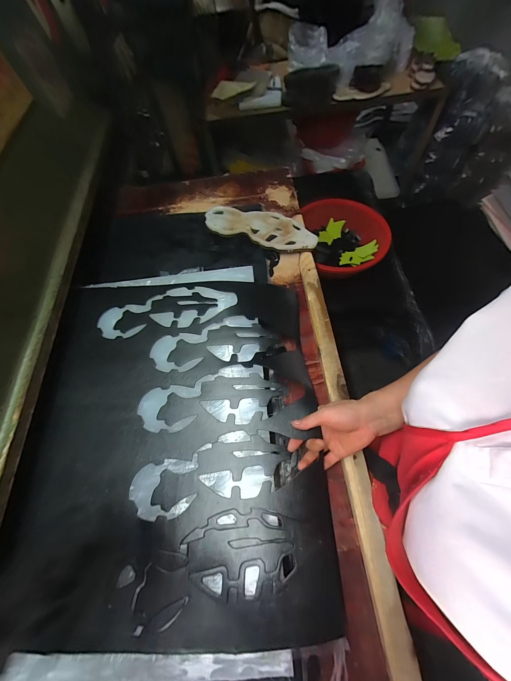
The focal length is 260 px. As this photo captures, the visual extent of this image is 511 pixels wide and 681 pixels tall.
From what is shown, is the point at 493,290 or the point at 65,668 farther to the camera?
the point at 493,290

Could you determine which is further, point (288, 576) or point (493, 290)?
point (493, 290)

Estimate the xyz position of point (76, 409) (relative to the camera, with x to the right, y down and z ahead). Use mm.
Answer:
(-304, 117, 434)

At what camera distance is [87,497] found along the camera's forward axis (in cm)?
36.2

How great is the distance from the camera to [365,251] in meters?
1.081

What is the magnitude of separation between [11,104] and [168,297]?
0.398m

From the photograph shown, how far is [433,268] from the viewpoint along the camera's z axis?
1480 millimetres

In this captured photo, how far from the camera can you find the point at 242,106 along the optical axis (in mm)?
1117

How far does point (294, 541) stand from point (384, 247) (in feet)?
3.253

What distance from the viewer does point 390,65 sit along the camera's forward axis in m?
1.184

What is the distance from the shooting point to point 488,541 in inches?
6.55

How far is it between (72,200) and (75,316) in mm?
260

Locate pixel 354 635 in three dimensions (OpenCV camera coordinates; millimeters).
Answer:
(127, 377, 327)

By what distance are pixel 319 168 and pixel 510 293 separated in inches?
63.00

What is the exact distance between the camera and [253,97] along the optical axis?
1111mm

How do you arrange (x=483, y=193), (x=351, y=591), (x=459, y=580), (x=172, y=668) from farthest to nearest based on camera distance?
(x=483, y=193), (x=351, y=591), (x=172, y=668), (x=459, y=580)

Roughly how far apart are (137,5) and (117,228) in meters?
0.853

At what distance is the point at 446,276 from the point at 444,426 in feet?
5.405

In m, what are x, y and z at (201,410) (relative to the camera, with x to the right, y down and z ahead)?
(-0.088, 0.113, 0.417)

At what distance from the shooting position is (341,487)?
39.8 centimetres

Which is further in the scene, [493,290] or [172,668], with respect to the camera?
[493,290]

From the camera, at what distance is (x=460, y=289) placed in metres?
1.518

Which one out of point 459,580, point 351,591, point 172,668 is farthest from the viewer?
point 351,591
